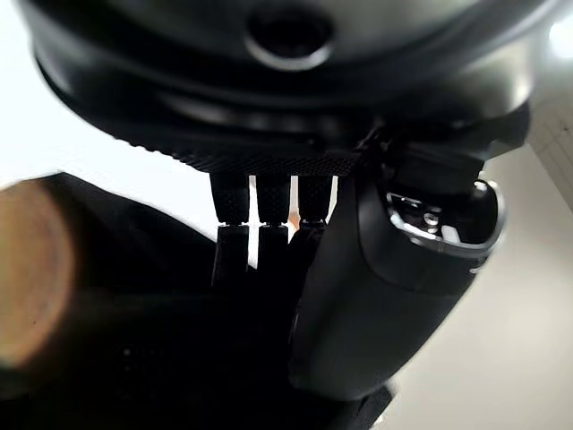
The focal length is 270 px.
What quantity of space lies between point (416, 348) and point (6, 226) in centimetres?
21.0

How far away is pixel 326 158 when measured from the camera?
0.243 ft

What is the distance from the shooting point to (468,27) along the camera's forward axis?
3.9cm

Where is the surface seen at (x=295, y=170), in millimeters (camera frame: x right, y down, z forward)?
(-1, -18, 89)

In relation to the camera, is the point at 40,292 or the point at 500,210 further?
the point at 40,292

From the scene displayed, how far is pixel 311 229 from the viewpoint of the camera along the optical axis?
0.136 meters

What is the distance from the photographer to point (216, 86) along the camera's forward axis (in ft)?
0.163

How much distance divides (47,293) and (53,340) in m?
0.025

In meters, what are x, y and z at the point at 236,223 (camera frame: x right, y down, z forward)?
(-0.031, -0.001, 0.134)

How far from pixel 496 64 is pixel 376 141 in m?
0.025

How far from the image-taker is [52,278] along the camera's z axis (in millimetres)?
141

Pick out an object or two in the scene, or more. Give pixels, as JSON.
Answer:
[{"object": "black cloth", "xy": [135, 339]}]

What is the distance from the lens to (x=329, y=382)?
0.320 feet

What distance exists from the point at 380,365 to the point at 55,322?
15.4cm

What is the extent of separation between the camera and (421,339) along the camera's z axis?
0.243ft

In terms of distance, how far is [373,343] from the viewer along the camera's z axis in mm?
78

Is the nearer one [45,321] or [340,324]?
[340,324]

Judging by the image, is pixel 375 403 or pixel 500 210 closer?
pixel 500 210
